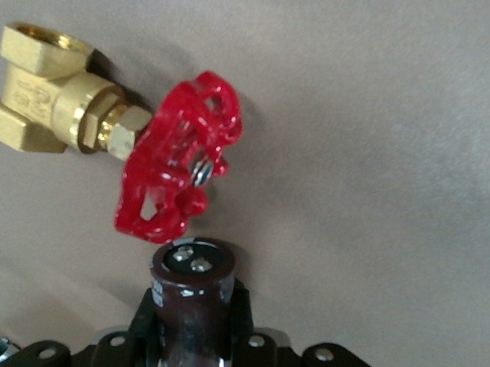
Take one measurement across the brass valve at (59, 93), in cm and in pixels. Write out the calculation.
True size ≈ 4.2 cm
Endpoints: (4, 84), (144, 108)
Apparent size = √((144 − 4)² + (108 − 84)²) = 142 px
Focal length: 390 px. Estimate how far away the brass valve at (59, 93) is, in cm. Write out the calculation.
Distance = focal length × true size ÷ apparent size = 390 × 4.2 ÷ 142 = 11.5 cm
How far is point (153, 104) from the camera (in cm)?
13.3
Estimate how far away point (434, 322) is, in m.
0.155
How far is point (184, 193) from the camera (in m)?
0.113
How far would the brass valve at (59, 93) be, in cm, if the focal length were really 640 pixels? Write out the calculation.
Distance = focal length × true size ÷ apparent size = 640 × 4.2 ÷ 142 = 18.9 cm
